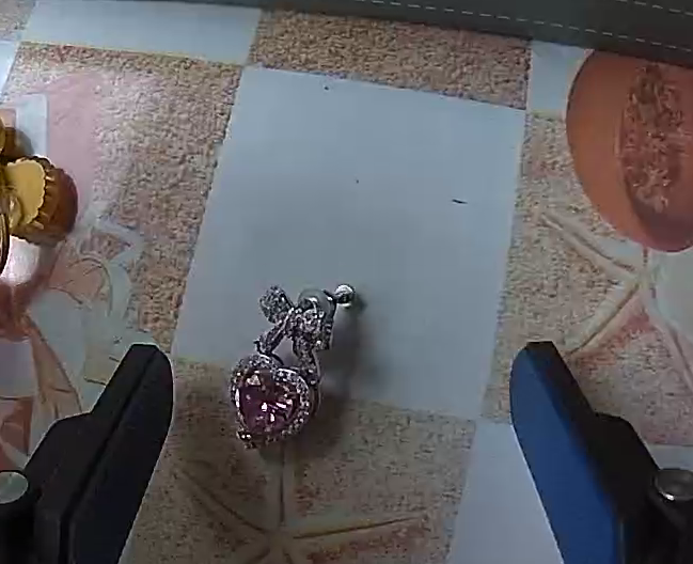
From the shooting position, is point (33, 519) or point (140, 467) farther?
point (140, 467)

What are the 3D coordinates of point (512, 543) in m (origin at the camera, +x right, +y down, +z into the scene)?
(0.033, 0.053, 0.123)

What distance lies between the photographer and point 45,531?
72 millimetres

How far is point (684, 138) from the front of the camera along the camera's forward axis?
0.434 feet

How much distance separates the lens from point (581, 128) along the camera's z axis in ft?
0.44

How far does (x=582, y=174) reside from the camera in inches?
5.23

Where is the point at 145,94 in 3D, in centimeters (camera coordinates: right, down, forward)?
(-4.7, -4.2, 14.3)

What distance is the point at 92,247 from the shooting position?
13.8cm

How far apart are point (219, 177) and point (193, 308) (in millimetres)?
28

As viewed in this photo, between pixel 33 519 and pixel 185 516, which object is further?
pixel 185 516

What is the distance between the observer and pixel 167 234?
13.7cm

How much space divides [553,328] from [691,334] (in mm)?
31

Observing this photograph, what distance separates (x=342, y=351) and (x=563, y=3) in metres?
0.08

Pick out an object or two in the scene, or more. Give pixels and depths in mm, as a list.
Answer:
- pink clip [286,370]: 123 mm

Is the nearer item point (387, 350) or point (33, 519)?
point (33, 519)

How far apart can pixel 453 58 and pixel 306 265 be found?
56 mm

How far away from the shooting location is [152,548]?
0.417 ft

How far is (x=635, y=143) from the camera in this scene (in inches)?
5.24
